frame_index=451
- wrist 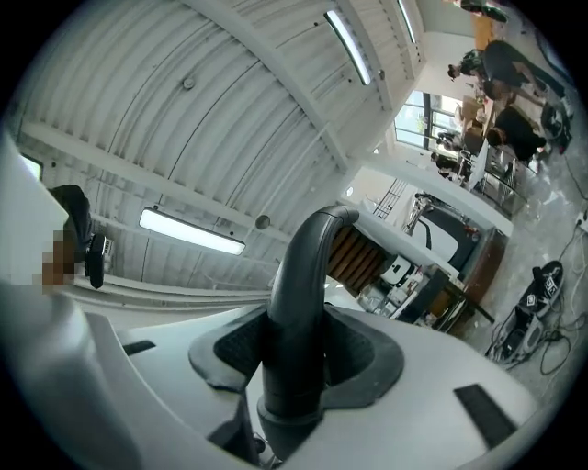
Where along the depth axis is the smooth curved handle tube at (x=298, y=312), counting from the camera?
Approximately 0.3ft.

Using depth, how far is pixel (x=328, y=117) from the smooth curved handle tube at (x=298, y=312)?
Approximately 8.0ft.

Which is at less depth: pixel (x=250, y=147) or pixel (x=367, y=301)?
Pixel (x=250, y=147).

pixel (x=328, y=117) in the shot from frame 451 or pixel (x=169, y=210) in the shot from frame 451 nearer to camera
Pixel (x=169, y=210) in the shot from frame 451.

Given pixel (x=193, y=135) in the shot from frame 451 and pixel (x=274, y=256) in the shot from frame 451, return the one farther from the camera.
Pixel (x=274, y=256) in the shot from frame 451.

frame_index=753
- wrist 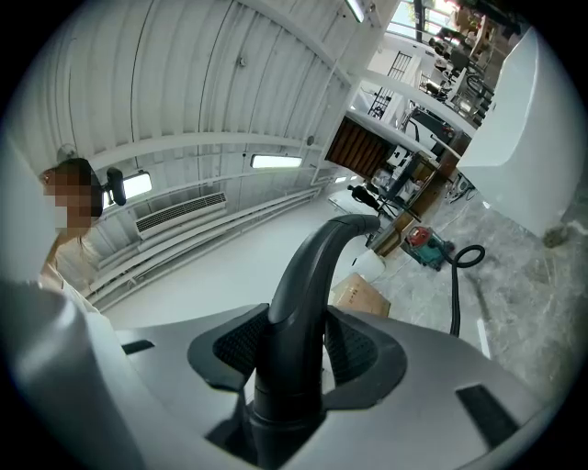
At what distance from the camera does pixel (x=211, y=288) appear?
Approximately 5.8ft.

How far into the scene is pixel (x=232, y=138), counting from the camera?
Approximately 4.7ft.

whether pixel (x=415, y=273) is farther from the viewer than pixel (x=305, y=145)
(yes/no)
No.

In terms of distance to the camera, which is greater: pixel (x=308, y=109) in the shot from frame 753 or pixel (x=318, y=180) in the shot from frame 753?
Pixel (x=318, y=180) in the shot from frame 753.

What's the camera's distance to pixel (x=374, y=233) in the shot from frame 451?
Approximately 8.6ft.

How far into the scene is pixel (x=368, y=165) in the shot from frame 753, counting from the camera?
Approximately 13.4ft.

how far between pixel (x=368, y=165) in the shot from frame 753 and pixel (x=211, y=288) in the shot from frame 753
Approximately 17.6ft.

